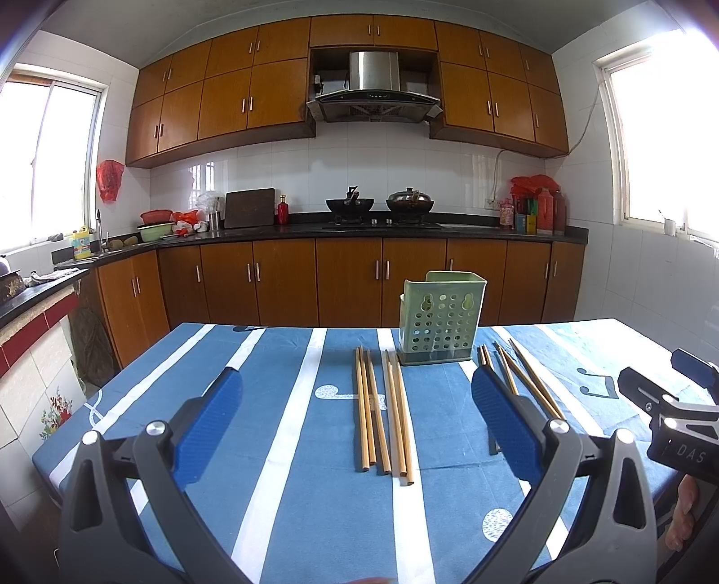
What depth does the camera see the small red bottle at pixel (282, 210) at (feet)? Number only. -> 6.5
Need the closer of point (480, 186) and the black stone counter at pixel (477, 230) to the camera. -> black stone counter at pixel (477, 230)
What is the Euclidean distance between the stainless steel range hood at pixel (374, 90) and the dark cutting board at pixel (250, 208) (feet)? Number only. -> 4.2
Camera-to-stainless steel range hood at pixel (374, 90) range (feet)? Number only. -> 4.5
